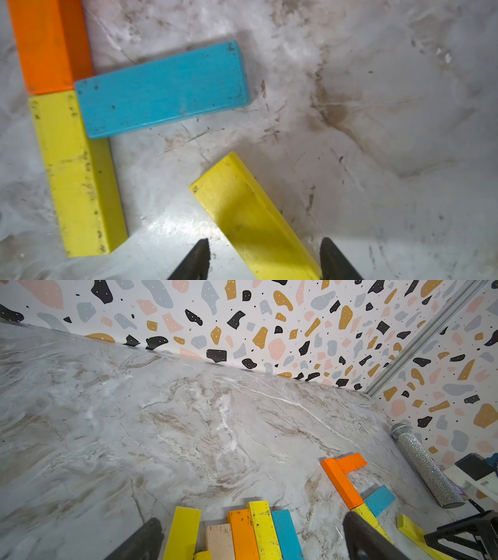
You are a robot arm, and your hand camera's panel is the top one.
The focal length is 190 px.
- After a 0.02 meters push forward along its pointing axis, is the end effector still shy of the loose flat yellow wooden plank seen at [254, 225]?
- Nope.
